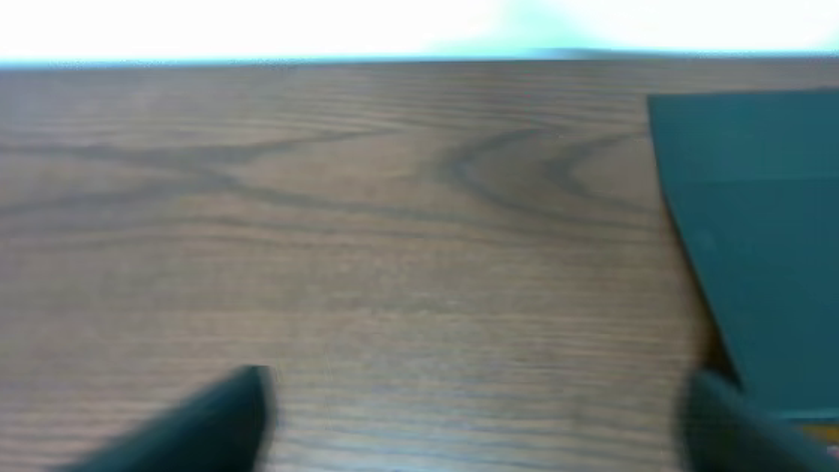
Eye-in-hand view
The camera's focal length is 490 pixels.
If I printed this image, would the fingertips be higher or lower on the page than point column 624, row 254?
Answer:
In the image, the fingertips appear lower than point column 624, row 254.
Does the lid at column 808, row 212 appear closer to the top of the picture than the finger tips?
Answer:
Yes.
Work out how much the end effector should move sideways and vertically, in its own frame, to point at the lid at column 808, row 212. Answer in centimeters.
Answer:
You'd move 24.6 centimeters right and 7.7 centimeters down.
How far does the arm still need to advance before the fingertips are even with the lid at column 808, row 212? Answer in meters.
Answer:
Close to 0.251 meters.
